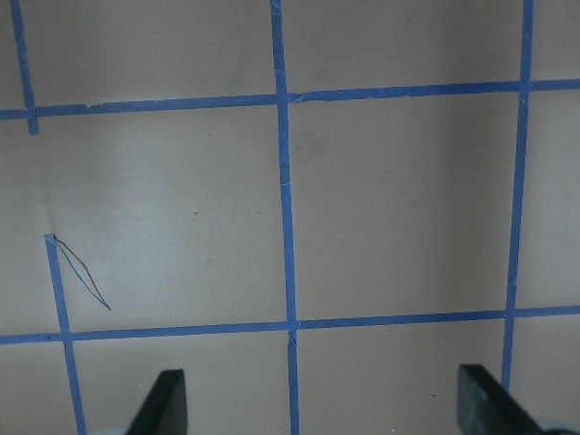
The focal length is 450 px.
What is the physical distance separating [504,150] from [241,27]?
287 mm

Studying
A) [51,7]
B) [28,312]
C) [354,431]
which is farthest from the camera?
[354,431]

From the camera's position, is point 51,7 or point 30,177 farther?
point 30,177

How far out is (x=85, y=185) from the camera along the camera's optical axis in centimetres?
45.4

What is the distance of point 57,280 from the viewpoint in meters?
0.474

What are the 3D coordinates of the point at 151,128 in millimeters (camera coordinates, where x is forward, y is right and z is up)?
(443, -137, 88)

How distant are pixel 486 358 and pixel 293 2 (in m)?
0.429

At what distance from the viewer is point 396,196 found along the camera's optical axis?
18.23 inches

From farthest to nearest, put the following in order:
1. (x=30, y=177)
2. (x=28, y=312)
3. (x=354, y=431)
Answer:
(x=354, y=431), (x=28, y=312), (x=30, y=177)

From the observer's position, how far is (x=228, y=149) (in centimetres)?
44.9

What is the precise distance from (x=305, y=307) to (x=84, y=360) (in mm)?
252

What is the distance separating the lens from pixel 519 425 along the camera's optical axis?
11.1cm

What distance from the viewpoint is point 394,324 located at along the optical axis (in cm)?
49.4

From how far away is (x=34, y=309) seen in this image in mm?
481

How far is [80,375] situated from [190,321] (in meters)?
0.142

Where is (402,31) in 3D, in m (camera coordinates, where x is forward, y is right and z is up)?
(0.428, 0.108, 0.178)

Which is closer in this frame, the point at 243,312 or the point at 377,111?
the point at 377,111

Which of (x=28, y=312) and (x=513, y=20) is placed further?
(x=28, y=312)

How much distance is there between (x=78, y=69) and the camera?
429mm

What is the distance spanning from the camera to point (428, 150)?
453 mm

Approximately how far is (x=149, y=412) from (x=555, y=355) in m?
0.524

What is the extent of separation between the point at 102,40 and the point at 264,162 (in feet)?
0.629

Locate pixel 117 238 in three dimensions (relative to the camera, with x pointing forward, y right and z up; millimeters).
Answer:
(466, -180, -22)
